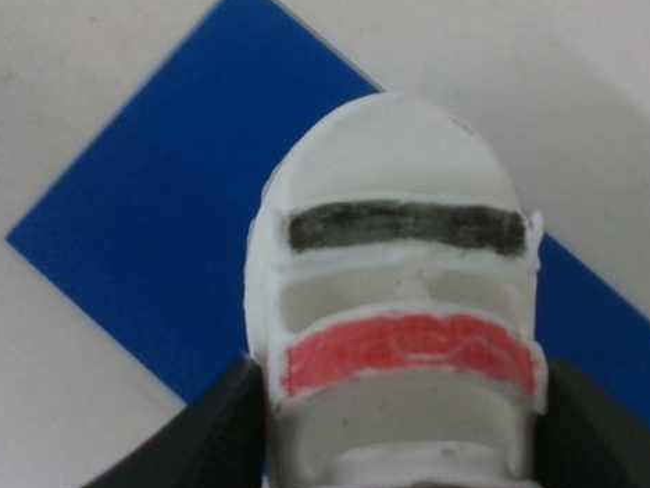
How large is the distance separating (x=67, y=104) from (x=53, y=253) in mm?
42

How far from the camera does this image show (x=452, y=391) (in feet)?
0.288

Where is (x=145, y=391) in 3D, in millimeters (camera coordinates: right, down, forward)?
(-48, 39, 169)

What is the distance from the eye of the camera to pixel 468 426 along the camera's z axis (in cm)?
8.9

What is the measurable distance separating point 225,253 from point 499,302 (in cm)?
8.8

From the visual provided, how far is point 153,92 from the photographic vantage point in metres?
0.178

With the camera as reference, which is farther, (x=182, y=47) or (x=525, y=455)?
(x=182, y=47)

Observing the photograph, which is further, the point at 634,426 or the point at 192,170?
the point at 192,170

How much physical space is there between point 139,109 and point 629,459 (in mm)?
148

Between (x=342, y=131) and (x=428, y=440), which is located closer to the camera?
(x=428, y=440)

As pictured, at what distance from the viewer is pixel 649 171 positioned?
18.1cm

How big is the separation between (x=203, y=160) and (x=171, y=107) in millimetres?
18

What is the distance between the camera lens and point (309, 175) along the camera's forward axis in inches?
4.11

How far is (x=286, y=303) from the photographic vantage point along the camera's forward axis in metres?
0.098

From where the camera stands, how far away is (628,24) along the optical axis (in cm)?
18.7

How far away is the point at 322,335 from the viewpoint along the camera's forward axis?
0.093m

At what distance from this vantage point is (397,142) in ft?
0.350

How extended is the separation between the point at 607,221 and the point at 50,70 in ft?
0.535

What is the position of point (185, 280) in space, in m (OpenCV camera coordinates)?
(-0.038, 0.010, 0.171)

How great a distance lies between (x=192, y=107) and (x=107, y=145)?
2.5cm

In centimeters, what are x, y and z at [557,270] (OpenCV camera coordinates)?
(6.6, 0.7, 17.5)

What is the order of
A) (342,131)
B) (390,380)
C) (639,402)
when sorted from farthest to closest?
(639,402)
(342,131)
(390,380)

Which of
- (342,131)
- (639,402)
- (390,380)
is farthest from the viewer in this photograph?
(639,402)
